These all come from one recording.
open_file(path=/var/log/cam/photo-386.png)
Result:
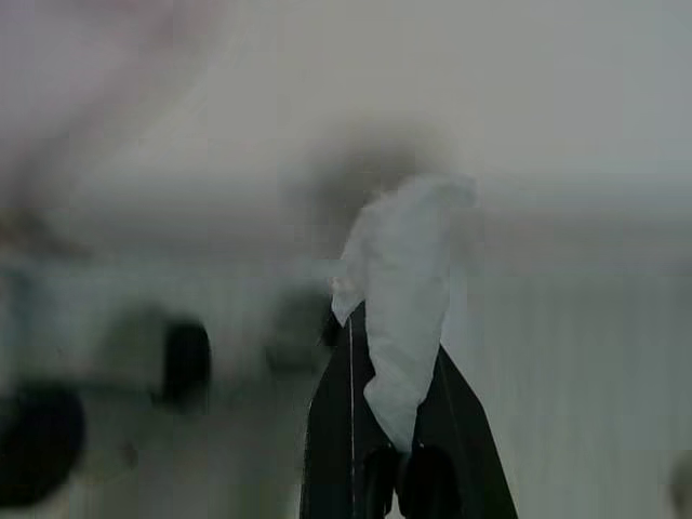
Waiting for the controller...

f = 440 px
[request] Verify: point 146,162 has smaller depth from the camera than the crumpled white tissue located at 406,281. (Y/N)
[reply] N
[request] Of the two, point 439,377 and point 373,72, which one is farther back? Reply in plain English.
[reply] Between point 373,72 and point 439,377, the one that lies farther from the camera is point 373,72.
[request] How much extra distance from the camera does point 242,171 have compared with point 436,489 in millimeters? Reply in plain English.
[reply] The depth of point 242,171 exceeds that of point 436,489 by 169mm.
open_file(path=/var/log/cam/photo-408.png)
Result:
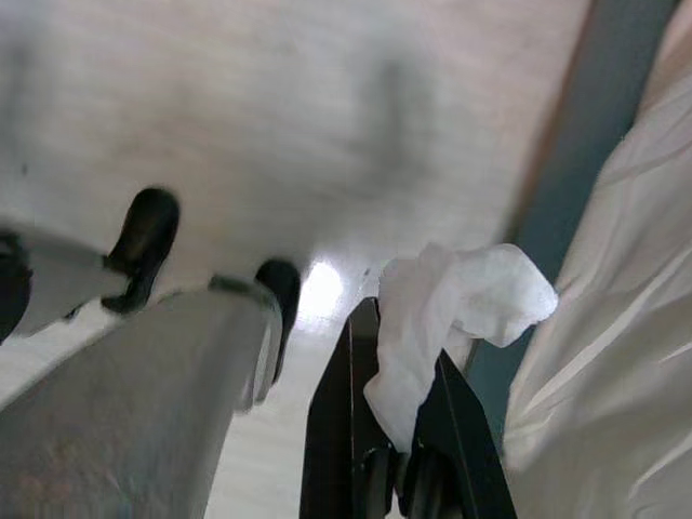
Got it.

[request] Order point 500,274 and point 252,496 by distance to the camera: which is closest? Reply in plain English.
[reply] Weighing point 500,274 against point 252,496 for camera distance, the nearer is point 500,274.
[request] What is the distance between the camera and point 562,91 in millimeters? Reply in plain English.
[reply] The picture puts point 562,91 at a depth of 615mm.
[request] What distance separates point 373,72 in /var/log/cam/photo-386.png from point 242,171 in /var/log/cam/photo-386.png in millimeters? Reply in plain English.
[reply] A string stretched from point 373,72 in /var/log/cam/photo-386.png to point 242,171 in /var/log/cam/photo-386.png would measure 86mm.
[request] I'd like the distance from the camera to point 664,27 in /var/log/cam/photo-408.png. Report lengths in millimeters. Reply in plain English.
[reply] Point 664,27 in /var/log/cam/photo-408.png sits 358mm from the camera.
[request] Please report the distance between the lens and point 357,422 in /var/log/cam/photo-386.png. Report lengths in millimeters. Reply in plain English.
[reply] The picture puts point 357,422 in /var/log/cam/photo-386.png at a depth of 68mm.
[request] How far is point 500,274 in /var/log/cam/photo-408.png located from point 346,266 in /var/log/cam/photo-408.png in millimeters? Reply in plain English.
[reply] Point 500,274 in /var/log/cam/photo-408.png and point 346,266 in /var/log/cam/photo-408.png are 549mm apart.
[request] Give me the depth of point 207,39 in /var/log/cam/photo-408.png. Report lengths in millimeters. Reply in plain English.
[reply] The z-distance from the camera to point 207,39 in /var/log/cam/photo-408.png is 585mm.
